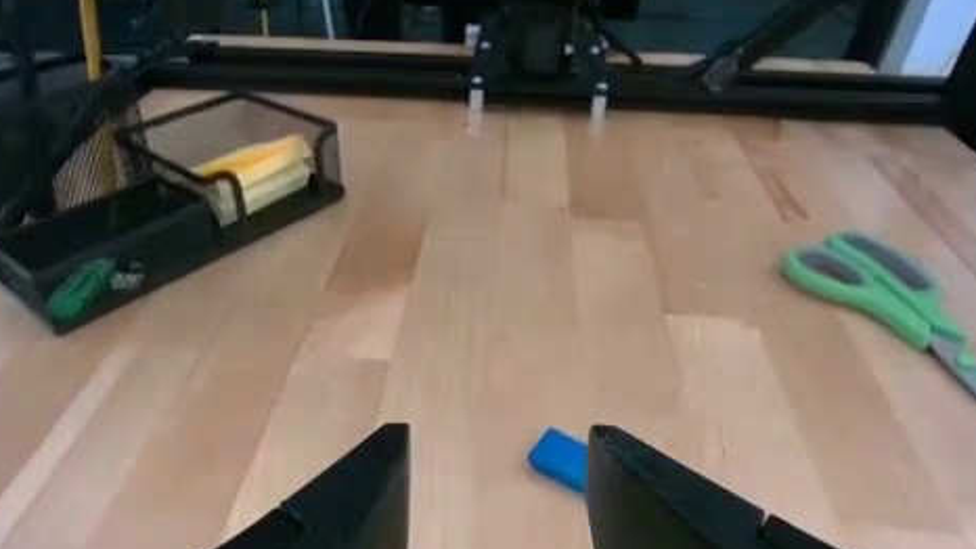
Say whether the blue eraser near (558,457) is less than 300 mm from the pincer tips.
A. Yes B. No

A

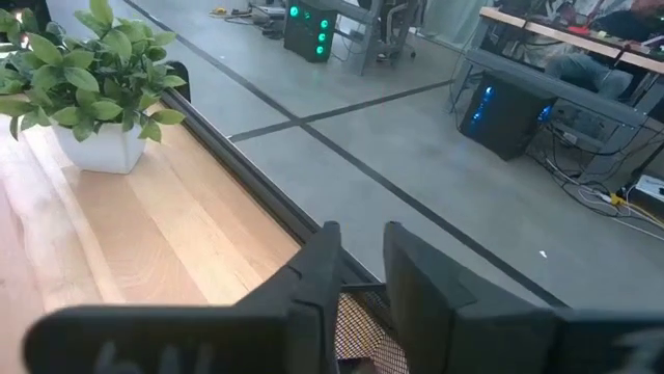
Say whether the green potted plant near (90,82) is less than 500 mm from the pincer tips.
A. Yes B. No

A

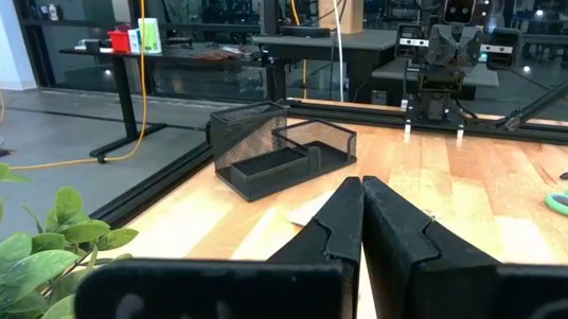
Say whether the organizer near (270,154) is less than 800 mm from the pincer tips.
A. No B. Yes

B

